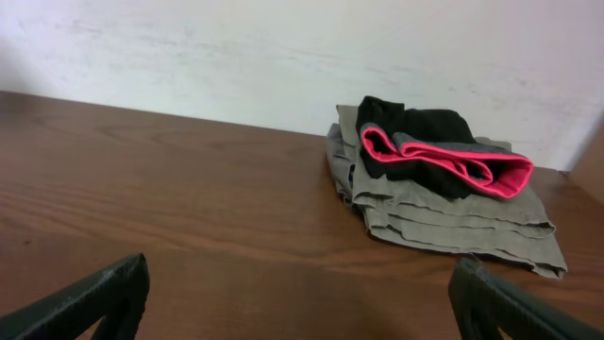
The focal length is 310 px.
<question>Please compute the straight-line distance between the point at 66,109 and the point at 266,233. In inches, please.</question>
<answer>approx. 19.5 in</answer>
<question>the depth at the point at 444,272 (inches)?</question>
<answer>approx. 13.4 in</answer>
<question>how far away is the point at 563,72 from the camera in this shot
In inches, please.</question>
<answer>approx. 20.9 in</answer>
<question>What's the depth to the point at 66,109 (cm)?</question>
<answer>approx. 57.6 cm</answer>
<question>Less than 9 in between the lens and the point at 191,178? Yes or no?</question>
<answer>no</answer>
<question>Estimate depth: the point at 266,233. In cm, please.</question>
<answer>approx. 35.8 cm</answer>
